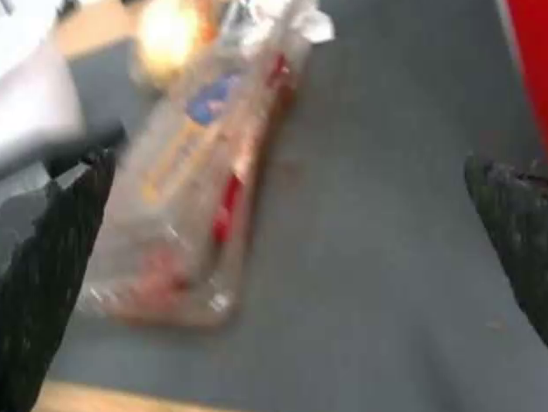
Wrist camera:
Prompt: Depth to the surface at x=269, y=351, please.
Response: 8.0 inches.

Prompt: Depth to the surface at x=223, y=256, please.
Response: 9.1 inches.

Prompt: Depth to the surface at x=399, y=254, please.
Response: 8.3 inches.

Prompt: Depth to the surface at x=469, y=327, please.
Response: 7.0 inches.

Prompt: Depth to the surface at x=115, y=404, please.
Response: 8.6 inches.

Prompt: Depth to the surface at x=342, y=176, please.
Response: 10.2 inches.

